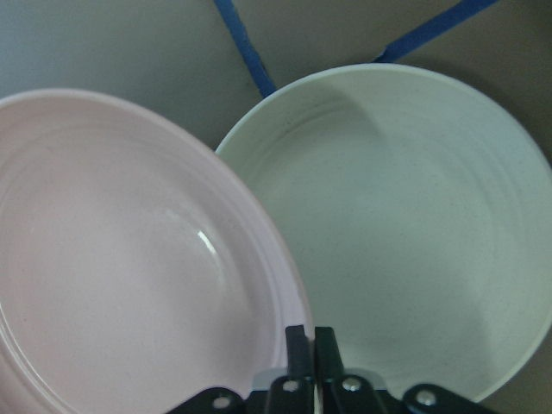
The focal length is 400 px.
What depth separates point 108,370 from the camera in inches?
7.25

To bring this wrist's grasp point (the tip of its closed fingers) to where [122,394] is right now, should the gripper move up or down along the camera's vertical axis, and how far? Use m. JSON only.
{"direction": "down", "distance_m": 0.028}

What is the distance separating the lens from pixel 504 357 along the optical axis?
0.214 metres

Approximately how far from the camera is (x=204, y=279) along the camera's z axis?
6.66 inches

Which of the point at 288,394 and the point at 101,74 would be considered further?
the point at 101,74

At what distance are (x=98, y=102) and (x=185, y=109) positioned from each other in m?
0.123

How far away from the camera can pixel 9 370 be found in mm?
189

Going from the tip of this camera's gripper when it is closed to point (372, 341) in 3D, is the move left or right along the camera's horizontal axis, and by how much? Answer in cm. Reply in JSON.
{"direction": "right", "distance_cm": 4.5}

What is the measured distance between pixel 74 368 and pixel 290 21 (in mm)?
219

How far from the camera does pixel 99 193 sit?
16.7 cm

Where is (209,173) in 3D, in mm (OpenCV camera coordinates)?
(-25, -13, 147)

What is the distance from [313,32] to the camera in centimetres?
23.6

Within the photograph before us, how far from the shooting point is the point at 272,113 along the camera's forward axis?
224mm

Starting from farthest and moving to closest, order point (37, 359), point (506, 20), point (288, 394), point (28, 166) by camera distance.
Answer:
point (506, 20) > point (37, 359) > point (28, 166) > point (288, 394)

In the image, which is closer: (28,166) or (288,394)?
(288,394)

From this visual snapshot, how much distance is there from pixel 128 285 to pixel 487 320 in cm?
19.0

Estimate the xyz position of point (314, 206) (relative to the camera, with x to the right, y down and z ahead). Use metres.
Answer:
(0.022, -0.001, 0.242)

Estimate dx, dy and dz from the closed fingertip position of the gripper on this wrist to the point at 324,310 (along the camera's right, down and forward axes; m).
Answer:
(0.016, 0.005, 0.088)

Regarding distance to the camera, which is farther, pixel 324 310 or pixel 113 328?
pixel 324 310

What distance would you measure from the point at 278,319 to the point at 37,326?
115mm

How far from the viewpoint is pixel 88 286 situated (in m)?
0.178

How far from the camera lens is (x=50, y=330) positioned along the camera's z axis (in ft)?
0.609

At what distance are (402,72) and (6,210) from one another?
0.196 meters

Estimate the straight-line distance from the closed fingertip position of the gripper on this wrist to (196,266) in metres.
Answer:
0.058

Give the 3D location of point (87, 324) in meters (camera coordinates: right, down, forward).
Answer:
(-0.087, 0.053, 0.182)

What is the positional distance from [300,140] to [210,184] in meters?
0.097

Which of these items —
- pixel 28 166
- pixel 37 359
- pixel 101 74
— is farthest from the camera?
pixel 101 74
